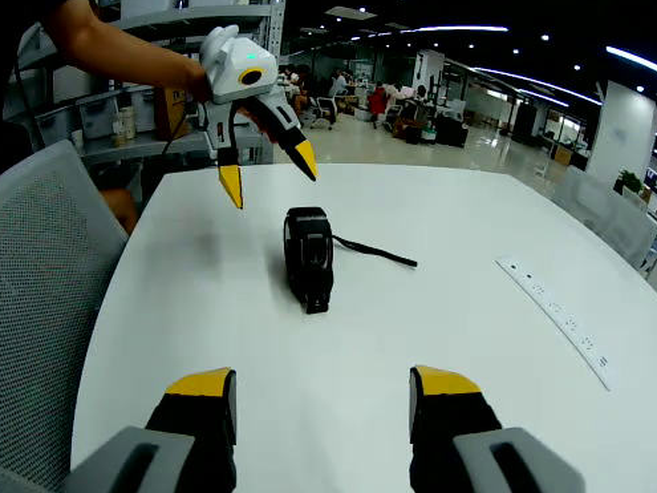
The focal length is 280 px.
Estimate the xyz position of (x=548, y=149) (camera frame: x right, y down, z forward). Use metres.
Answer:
(5.027, -2.166, 4.664)

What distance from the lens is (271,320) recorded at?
0.935 feet

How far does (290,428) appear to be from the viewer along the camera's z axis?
0.626 feet

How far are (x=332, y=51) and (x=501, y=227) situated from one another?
6.355 m

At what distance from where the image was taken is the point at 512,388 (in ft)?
0.738

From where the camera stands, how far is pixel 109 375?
188 millimetres

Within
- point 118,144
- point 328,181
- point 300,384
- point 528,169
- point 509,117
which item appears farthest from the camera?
point 509,117

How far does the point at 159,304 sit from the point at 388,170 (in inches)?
25.18

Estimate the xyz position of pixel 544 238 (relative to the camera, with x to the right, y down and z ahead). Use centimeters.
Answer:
(52.0, -1.5, 53.0)

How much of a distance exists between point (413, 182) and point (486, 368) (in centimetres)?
52.3

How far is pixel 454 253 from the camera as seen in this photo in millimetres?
431

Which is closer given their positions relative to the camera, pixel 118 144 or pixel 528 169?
pixel 118 144

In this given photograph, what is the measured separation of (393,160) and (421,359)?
3469mm

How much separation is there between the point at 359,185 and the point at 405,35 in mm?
6717

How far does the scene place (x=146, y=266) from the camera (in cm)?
32.3

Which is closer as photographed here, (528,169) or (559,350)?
(559,350)

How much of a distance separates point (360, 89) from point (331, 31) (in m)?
1.819

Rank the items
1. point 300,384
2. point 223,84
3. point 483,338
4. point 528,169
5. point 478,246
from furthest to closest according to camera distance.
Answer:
point 528,169 > point 478,246 > point 483,338 > point 223,84 > point 300,384

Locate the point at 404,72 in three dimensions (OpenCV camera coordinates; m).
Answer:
(1.751, -4.003, 5.425)

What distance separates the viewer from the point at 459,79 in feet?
16.921

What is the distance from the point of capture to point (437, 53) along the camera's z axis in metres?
4.953

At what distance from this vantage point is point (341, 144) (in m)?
3.840

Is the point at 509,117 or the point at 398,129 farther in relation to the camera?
the point at 509,117
